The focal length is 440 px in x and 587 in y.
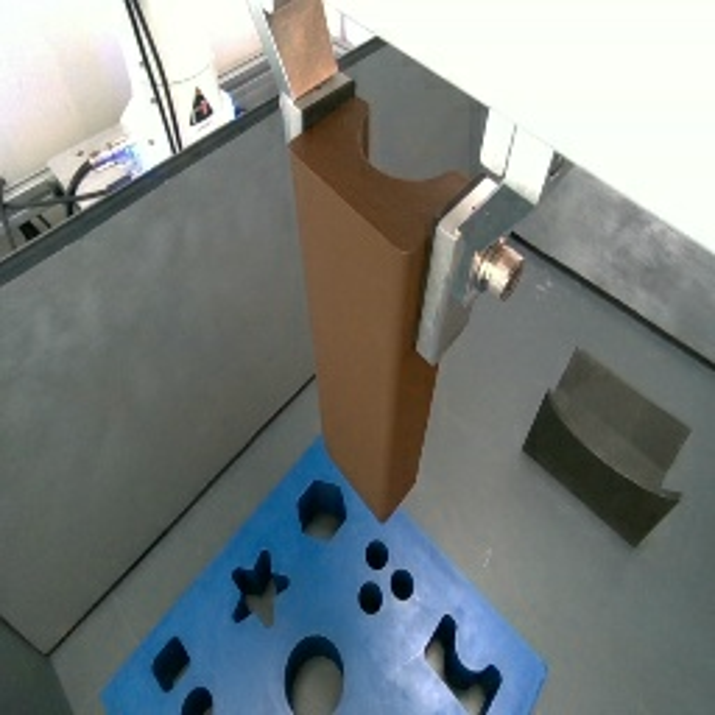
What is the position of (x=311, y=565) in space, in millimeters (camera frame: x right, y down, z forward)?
(-30, 124, 351)

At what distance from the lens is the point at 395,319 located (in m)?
0.121

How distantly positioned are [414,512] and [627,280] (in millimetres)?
364

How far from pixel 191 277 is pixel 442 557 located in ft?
0.990

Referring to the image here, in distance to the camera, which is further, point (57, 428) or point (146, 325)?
point (146, 325)

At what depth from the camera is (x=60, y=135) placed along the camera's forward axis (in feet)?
2.516

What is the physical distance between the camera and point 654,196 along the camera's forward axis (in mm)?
65

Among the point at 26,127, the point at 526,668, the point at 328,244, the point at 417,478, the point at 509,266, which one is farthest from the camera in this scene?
the point at 26,127

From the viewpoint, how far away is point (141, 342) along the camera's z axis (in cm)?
40.3

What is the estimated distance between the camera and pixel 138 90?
559mm

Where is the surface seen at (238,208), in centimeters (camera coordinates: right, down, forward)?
(-11.5, -11.9, 45.4)

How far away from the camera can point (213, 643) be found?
32.4 centimetres

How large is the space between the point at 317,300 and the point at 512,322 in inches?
17.49

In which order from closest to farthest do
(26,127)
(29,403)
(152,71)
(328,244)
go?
1. (328,244)
2. (29,403)
3. (152,71)
4. (26,127)

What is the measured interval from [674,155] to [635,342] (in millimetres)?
562

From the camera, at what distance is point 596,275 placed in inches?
22.27

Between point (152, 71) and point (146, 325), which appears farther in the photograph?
point (152, 71)

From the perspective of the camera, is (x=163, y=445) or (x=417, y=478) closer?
(x=163, y=445)

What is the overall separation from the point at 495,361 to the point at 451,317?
42.4 centimetres

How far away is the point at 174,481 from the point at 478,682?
11.78 inches

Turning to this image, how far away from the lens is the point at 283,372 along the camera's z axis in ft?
1.571

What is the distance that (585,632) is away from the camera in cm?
37.4

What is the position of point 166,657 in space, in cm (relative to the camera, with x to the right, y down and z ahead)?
(-14.0, 17.1, 33.2)
